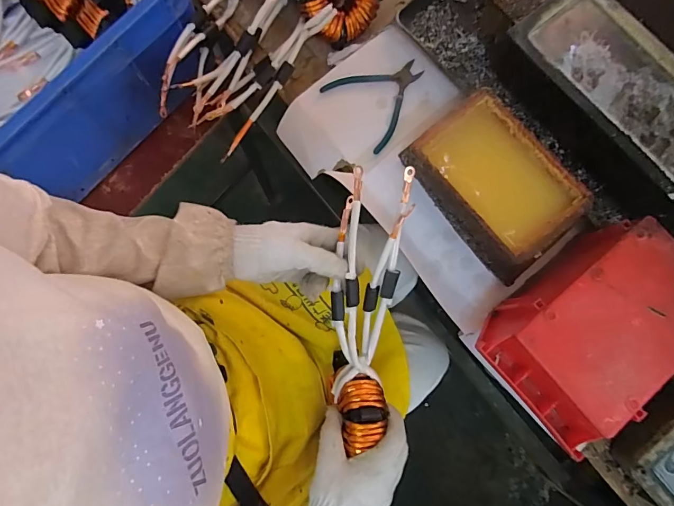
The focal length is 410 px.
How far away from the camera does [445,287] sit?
1.769ft

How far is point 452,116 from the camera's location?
0.522 metres

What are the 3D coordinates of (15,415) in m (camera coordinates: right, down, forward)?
(-0.142, 0.072, 0.179)

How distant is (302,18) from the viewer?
0.583m

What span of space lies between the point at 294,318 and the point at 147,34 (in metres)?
0.447

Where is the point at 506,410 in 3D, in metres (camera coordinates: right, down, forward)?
(0.473, 0.442, 1.137)

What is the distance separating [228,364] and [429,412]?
1055 mm

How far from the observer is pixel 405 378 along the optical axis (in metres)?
0.574

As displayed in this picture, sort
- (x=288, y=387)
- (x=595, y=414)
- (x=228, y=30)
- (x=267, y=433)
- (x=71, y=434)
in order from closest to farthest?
(x=71, y=434) < (x=595, y=414) < (x=267, y=433) < (x=288, y=387) < (x=228, y=30)

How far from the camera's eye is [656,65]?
51.1 centimetres

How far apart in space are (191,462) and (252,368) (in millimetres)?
206

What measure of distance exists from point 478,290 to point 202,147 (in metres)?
0.684

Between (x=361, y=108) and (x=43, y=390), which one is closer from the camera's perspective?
(x=43, y=390)

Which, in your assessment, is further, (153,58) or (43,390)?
(153,58)

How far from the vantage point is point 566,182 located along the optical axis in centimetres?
51.4

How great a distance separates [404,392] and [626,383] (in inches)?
10.42

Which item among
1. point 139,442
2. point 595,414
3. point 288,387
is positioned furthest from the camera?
point 288,387

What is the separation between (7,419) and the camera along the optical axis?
17.7 centimetres

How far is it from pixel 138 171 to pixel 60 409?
1.959 feet

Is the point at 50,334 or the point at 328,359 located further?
the point at 328,359

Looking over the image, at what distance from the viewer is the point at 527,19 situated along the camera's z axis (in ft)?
1.707

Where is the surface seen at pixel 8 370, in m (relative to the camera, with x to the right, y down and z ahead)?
(-0.149, 0.054, 0.185)

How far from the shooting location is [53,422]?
0.619 ft
